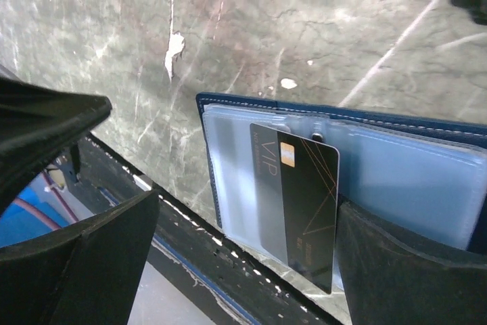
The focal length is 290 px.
If the robot picked up the navy card holder near 435,125, which horizontal direction would it need to carry it to reach the black VIP card near 299,203?
left
is the black VIP card near 299,203 down or up from the navy card holder near 435,125 in the frame
down
